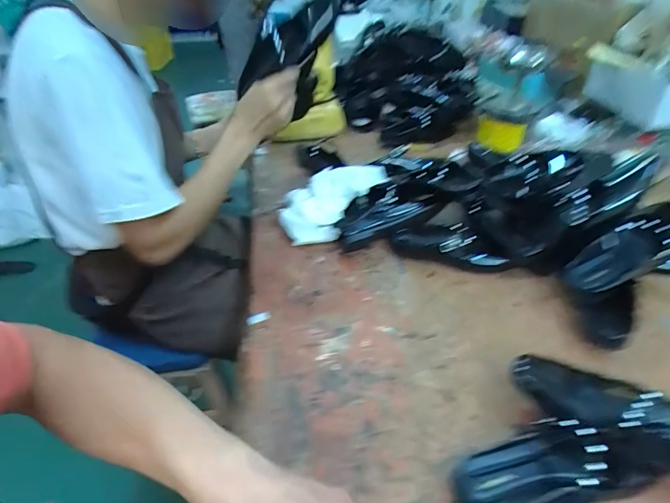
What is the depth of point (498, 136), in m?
0.985
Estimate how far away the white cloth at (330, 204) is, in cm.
80.9
